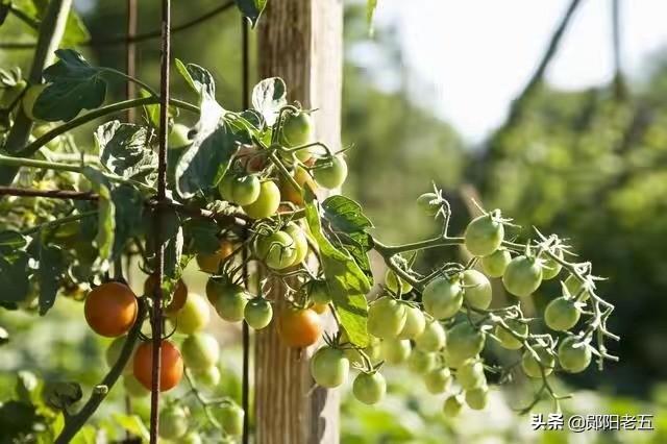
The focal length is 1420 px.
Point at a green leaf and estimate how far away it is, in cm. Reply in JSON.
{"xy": [342, 281], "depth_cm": 72.0}
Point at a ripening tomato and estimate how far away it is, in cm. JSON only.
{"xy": [110, 309], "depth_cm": 72.2}
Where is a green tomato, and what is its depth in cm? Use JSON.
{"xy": [442, 297], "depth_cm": 72.0}
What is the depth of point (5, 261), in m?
0.728
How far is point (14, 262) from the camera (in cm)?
72.9
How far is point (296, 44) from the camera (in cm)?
88.6
